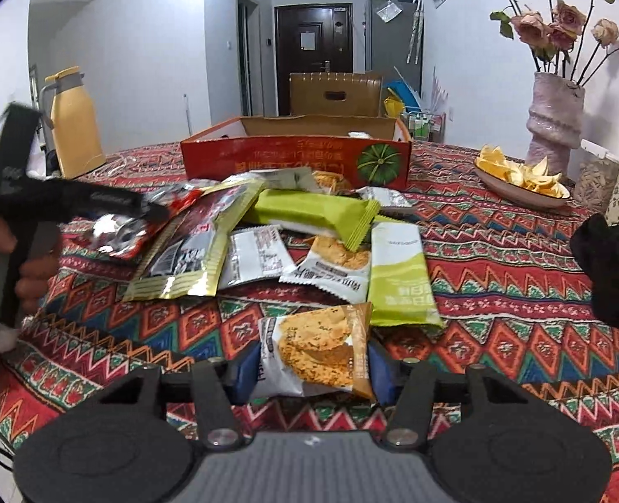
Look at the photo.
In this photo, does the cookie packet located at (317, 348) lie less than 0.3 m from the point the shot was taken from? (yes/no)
yes
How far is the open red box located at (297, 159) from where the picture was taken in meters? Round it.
Roughly 0.40 m.
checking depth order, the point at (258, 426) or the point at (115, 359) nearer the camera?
The closer one is the point at (258, 426).
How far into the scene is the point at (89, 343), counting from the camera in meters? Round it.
The point at (89, 343) sits about 0.18 m away.
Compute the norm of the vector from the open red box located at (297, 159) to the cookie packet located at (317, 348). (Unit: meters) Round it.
0.32 m
